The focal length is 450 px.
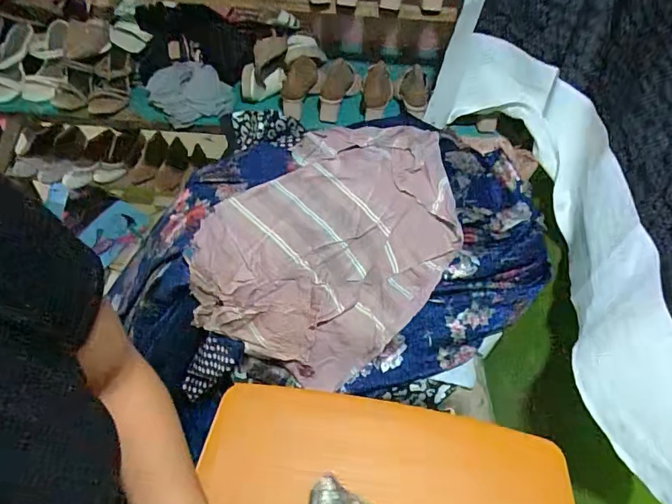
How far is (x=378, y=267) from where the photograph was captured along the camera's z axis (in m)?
0.783

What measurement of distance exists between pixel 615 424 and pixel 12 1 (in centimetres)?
170.7

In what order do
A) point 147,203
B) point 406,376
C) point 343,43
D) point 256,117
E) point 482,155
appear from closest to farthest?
point 406,376, point 482,155, point 256,117, point 343,43, point 147,203

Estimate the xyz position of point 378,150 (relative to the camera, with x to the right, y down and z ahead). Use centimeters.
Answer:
(8.1, -19.5, 87.6)

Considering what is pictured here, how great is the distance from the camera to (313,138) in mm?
994

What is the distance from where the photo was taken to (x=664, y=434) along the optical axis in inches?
24.27

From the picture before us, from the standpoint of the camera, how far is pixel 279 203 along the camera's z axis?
83.2 cm

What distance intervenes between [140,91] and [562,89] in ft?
3.347

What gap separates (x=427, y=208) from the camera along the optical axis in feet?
2.651

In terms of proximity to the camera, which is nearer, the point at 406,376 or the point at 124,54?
the point at 406,376

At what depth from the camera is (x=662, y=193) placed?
0.698 metres

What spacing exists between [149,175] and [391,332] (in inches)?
51.16

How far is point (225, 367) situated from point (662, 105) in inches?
33.91

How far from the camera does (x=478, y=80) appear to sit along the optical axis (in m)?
1.080

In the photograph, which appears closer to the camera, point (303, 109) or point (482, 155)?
point (482, 155)

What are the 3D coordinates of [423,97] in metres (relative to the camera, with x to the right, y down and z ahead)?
(0.218, -0.386, 1.135)

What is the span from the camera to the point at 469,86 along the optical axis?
1088mm

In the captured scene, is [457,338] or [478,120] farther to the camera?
[478,120]

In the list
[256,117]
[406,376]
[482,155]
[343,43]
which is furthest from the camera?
[343,43]

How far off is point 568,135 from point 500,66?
23.4cm

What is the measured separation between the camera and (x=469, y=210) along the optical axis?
33.12 inches

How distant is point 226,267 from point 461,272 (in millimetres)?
418

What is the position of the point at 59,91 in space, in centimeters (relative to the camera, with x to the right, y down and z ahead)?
(-71.6, -41.5, 117.4)
